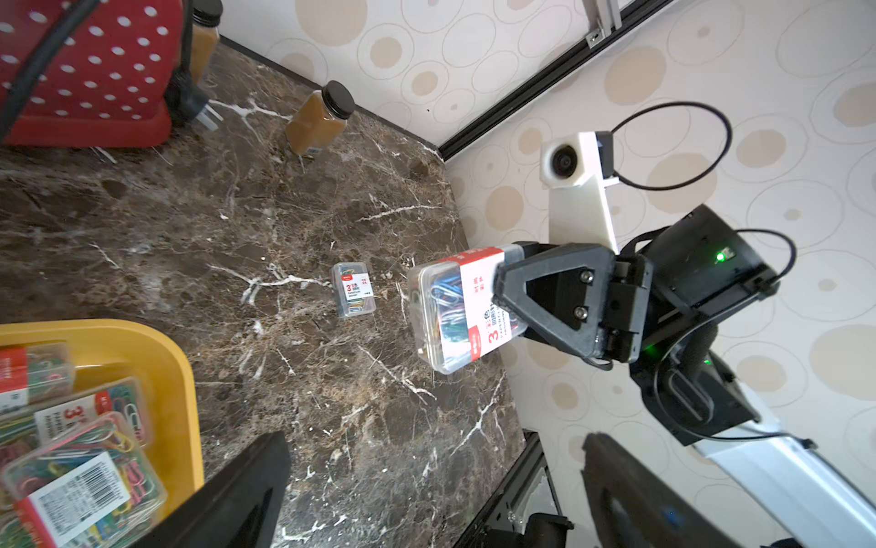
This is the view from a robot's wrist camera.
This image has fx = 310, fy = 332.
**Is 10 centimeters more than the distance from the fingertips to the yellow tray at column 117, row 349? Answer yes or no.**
No.

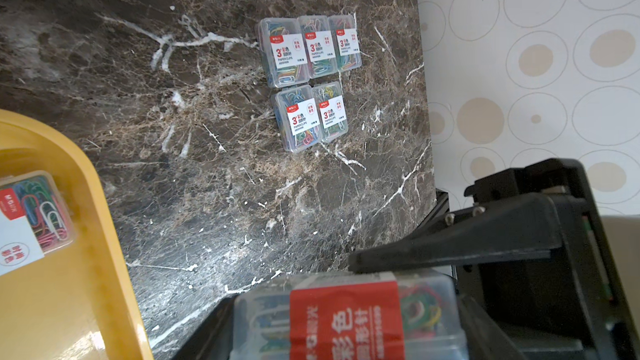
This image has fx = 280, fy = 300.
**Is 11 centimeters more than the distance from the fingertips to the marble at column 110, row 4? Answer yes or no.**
No.

